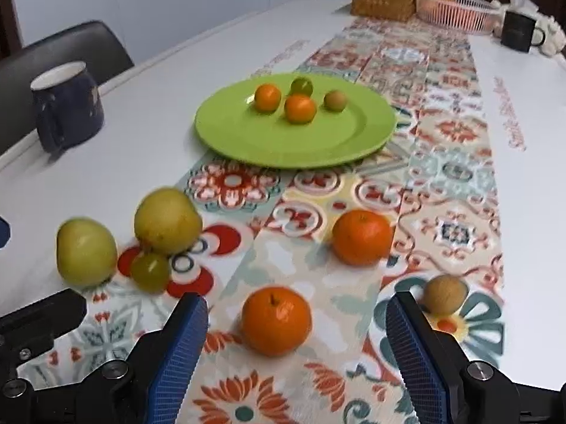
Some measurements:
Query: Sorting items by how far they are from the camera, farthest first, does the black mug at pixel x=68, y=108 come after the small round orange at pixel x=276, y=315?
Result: No
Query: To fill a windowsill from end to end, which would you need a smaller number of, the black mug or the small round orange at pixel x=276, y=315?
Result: The black mug
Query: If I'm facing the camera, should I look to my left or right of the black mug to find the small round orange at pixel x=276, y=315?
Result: Left
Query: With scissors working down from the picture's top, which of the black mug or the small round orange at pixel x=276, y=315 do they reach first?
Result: The black mug
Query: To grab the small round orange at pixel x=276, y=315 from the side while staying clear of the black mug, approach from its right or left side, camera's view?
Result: Right
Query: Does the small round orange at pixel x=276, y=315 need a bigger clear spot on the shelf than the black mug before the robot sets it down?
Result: No
